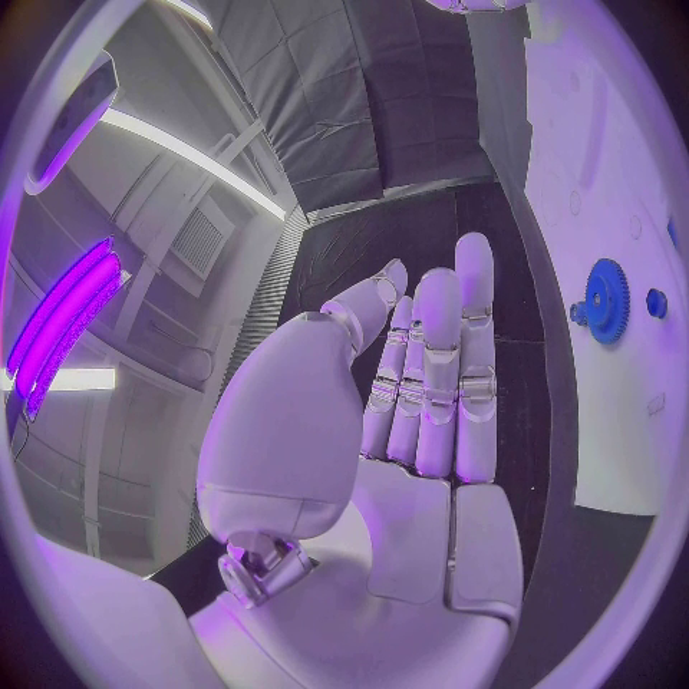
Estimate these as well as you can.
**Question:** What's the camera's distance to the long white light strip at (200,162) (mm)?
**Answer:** 894 millimeters

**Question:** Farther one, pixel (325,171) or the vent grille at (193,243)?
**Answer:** the vent grille at (193,243)

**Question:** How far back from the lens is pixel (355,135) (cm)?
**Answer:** 87 centimeters

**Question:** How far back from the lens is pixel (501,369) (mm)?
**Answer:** 660 millimeters

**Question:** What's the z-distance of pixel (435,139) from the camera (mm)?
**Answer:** 886 millimeters

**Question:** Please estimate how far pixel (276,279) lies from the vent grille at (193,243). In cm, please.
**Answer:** 80 centimeters

